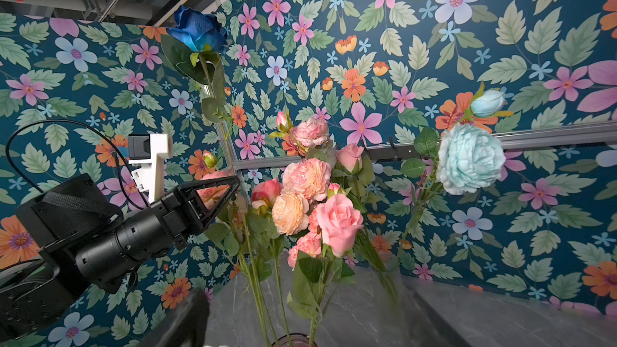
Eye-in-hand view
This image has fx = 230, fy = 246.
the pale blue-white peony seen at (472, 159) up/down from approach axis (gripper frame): Down: 2.0cm
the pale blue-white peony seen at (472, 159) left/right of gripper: Right
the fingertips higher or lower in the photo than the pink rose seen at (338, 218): Lower
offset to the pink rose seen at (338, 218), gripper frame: Right: 4.8cm; down: 8.1cm; forward: 15.2cm
